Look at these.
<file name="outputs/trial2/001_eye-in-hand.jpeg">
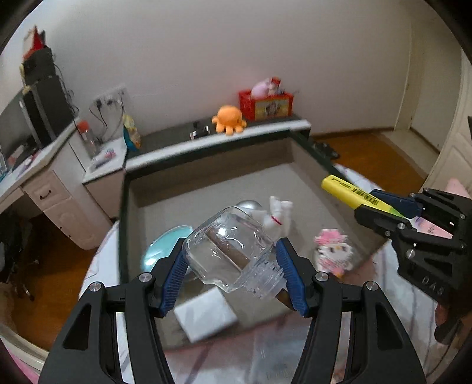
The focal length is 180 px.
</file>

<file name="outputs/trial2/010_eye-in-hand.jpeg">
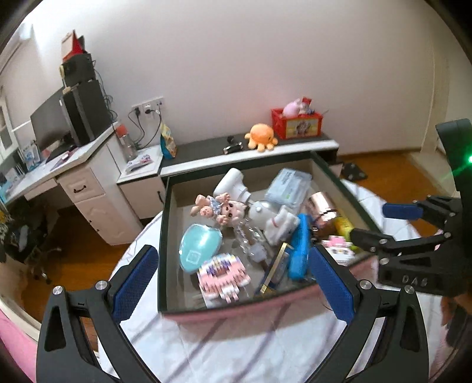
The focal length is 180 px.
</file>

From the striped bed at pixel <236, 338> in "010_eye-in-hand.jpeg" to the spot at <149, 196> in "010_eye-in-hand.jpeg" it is 42 inches.
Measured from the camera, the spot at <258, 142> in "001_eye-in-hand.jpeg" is 11 inches away.
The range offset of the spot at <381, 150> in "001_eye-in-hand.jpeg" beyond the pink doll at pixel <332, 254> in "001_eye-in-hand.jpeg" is 55 inches.
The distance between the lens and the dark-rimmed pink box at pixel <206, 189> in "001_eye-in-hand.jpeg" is 11 inches.
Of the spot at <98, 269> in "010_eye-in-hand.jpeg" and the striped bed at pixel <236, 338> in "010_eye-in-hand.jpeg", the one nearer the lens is the striped bed at pixel <236, 338> in "010_eye-in-hand.jpeg".
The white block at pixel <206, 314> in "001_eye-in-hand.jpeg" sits 5 inches from the camera.
